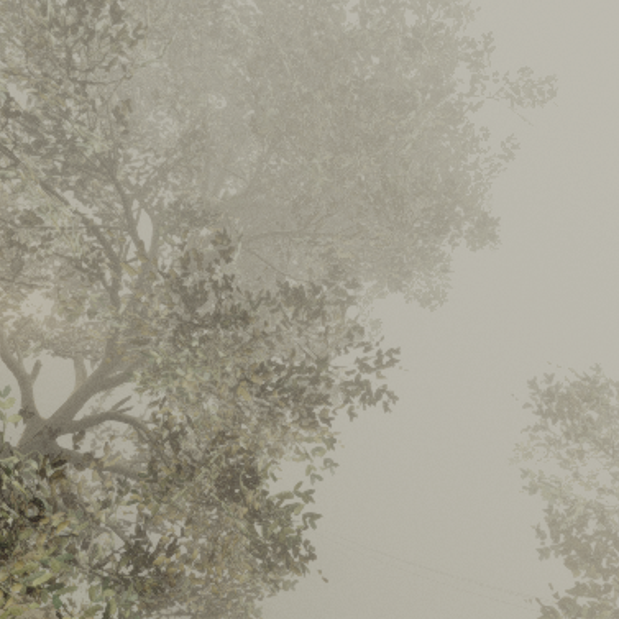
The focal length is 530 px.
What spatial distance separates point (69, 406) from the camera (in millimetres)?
10681

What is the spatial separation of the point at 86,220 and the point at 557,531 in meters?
10.4

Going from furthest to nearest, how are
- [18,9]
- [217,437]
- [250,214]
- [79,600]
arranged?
[79,600] > [250,214] > [18,9] > [217,437]

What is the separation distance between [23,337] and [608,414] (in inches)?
517

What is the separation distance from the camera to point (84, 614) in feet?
20.1

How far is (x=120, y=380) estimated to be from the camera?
10667 mm

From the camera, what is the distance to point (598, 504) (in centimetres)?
1025

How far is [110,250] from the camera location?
9971 millimetres

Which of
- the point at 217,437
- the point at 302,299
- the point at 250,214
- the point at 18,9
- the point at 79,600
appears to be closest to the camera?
the point at 217,437

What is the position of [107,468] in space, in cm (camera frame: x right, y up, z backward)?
(-395, -316, -1054)

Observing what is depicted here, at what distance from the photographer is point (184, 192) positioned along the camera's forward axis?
40.0ft

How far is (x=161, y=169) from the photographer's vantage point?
441 inches

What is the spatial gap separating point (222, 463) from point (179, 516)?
0.91 m

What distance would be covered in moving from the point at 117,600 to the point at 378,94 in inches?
432

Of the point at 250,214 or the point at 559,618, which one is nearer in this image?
the point at 559,618

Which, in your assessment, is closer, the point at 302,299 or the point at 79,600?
the point at 302,299

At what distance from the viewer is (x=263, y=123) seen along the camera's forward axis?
11098mm

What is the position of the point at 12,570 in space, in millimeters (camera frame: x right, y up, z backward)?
(-2927, -2598, -5316)

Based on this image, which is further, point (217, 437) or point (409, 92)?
point (409, 92)

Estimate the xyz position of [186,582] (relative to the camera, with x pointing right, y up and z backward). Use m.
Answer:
(-2.49, -5.61, -10.76)

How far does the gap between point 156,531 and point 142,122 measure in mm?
10483

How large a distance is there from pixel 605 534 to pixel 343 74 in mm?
10114
